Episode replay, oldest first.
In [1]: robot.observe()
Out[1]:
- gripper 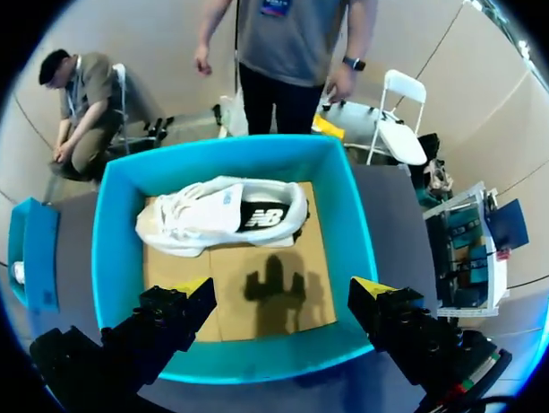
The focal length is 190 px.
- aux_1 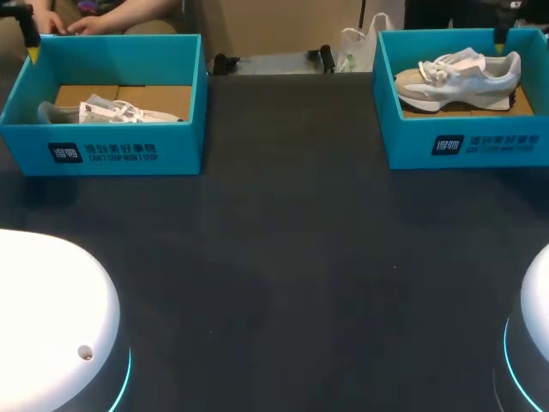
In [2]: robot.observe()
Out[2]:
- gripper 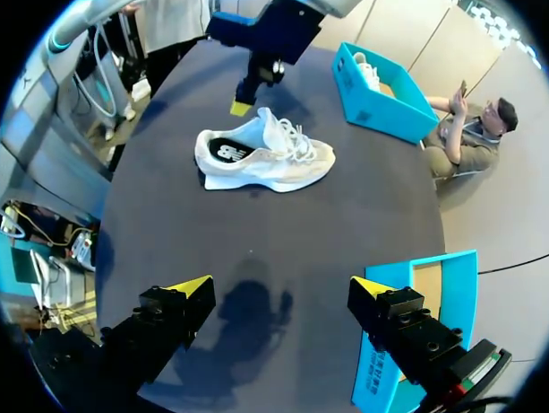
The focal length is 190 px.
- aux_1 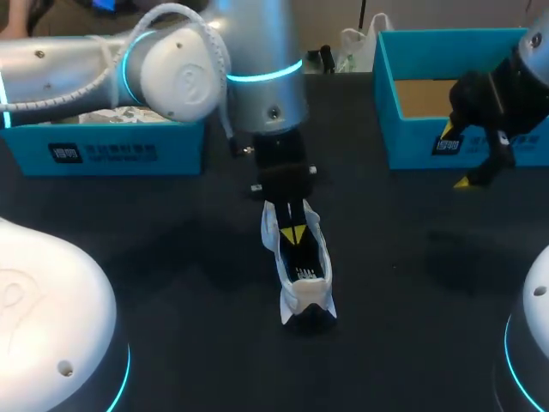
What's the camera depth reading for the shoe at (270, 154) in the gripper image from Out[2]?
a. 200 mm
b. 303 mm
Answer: b
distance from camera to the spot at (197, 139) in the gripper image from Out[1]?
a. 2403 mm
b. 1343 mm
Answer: b
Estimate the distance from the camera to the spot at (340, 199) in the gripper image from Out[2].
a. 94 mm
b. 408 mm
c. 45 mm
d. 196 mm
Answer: b
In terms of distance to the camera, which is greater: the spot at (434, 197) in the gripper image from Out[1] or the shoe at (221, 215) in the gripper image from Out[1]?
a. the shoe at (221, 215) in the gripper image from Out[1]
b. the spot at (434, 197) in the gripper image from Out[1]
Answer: b
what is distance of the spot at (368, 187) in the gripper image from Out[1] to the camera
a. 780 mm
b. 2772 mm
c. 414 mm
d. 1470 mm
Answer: c
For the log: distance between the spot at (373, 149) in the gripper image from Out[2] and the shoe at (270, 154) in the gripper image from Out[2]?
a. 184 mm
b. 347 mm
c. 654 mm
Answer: b
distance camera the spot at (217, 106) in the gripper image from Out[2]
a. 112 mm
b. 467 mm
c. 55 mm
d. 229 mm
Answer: b
